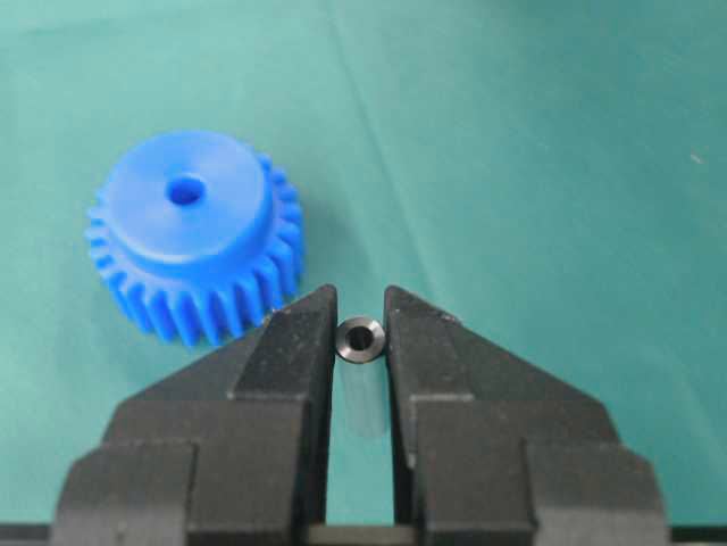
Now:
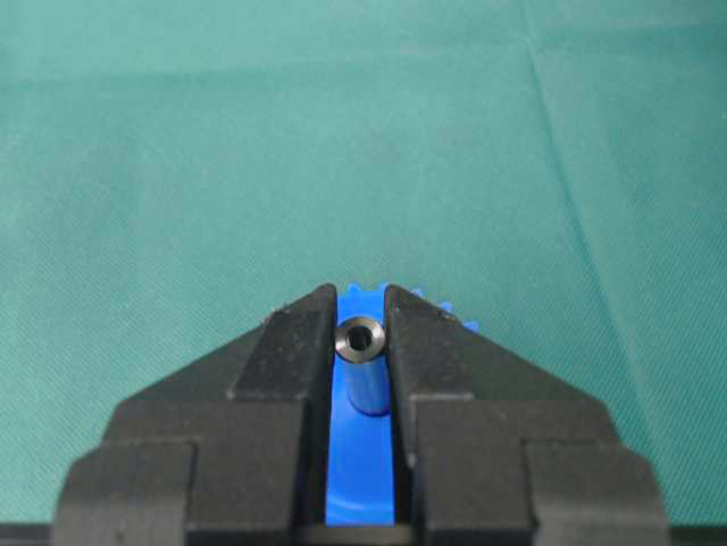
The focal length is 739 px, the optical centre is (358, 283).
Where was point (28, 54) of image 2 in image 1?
out of view
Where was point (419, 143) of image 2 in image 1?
[242, 61]
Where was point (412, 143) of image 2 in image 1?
[236, 61]
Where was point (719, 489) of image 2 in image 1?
[463, 260]
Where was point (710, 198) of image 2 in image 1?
[462, 77]
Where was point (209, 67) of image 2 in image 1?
[73, 23]
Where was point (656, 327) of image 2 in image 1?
[420, 164]
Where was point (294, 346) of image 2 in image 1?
on the gripper
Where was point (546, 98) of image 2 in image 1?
[340, 21]
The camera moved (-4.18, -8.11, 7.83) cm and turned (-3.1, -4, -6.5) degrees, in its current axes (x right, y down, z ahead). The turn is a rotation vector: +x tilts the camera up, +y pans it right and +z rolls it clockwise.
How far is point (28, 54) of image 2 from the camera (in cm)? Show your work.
In image 1: out of view, so can't triangulate
Depth by eye ≈ 30.7 cm
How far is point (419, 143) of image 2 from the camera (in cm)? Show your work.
In image 1: (242, 61)
Lens distortion: small
With the camera's turn undone = (242, 61) rotated by (3.1, 4, 6.5) degrees = (321, 10)
Disparity in y = 10 - 143 = -133 px
Pixels from centre = 10 - 283 = -273 px
Depth = (focal length * move down - pixels from centre * move ahead) / disparity = (739 * (-8.11) - (-273) * 7.83) / (-133) = (-5993.29 - (-2137.59)) / (-133) = -3855.7 / (-133) = 29.0 cm
